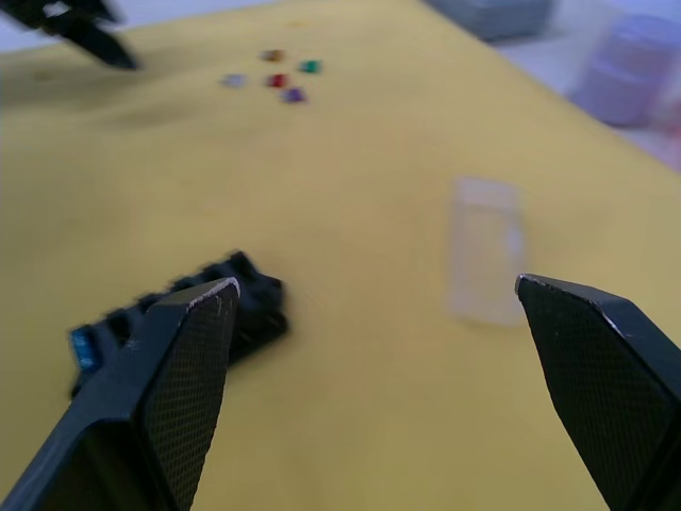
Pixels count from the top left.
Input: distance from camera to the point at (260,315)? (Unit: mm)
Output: 209
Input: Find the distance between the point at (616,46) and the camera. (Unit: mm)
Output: 386
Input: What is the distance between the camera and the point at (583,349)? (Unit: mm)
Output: 77
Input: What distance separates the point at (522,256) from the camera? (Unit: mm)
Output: 259
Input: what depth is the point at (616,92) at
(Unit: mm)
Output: 403
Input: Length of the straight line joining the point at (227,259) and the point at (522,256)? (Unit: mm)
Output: 175
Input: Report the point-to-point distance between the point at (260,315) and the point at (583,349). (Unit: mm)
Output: 157
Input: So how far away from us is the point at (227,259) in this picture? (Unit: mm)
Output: 222
